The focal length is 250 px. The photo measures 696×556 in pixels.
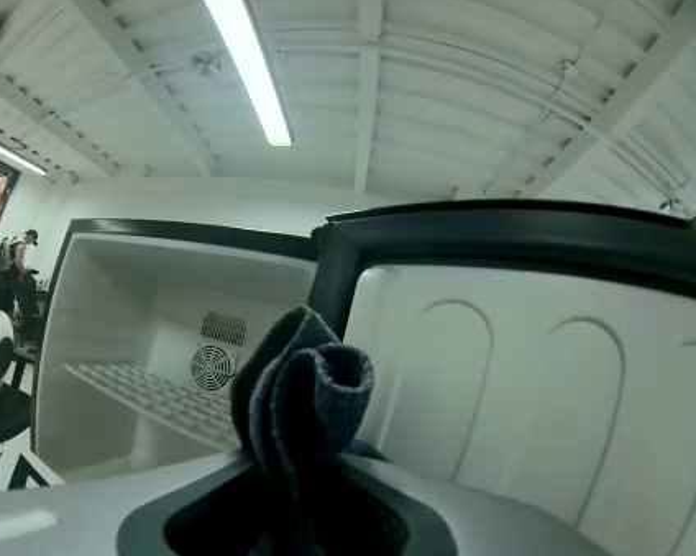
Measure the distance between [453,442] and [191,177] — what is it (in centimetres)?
354.9

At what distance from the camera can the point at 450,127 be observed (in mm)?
1835

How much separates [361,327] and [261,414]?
66 mm

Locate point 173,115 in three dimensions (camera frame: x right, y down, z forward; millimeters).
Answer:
(-1526, -1640, 1850)

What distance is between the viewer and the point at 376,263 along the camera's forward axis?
143 millimetres

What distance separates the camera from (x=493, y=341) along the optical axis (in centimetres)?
10.7

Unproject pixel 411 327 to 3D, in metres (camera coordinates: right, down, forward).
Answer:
(0.032, 0.024, 0.124)

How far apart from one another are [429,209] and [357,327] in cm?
7.2

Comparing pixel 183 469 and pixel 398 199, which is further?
pixel 398 199

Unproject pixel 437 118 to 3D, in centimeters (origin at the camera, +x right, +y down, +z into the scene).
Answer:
(70.1, -120.5, 179.4)

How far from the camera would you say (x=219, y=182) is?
2684mm

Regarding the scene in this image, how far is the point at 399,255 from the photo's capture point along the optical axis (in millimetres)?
137

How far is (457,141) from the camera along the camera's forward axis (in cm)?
194.7

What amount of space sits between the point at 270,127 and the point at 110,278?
1729 mm

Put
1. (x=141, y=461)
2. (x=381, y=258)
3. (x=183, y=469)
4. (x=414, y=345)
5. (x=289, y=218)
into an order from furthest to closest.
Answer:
(x=289, y=218) → (x=141, y=461) → (x=381, y=258) → (x=414, y=345) → (x=183, y=469)

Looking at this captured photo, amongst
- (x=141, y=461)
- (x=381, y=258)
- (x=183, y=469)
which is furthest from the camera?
(x=141, y=461)

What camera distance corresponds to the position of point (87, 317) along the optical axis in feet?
0.832

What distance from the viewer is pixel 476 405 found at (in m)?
0.099

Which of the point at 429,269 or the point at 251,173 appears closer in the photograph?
the point at 429,269

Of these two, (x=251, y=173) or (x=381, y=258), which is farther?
(x=251, y=173)

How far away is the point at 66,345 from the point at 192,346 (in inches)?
8.60

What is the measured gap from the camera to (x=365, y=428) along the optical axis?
111 millimetres

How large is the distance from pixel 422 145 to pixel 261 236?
227.0 centimetres
